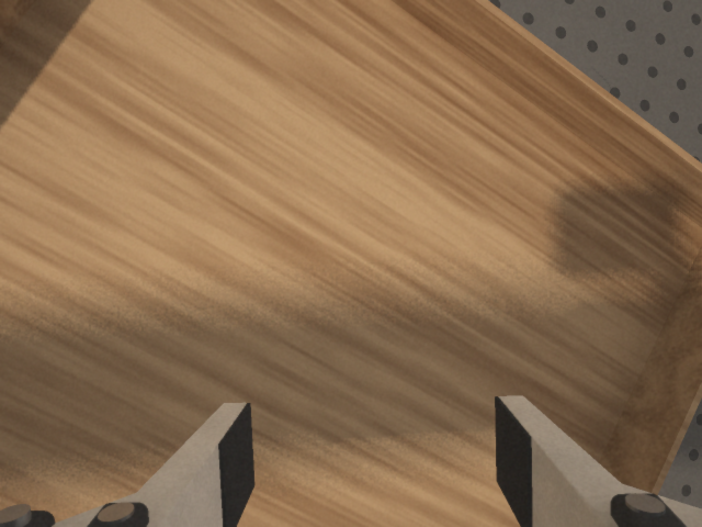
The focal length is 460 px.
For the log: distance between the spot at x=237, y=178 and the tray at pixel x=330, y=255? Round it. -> 0.04m
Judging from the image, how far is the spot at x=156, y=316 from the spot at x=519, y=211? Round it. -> 0.13m
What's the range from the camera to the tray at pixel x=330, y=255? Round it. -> 0.15m
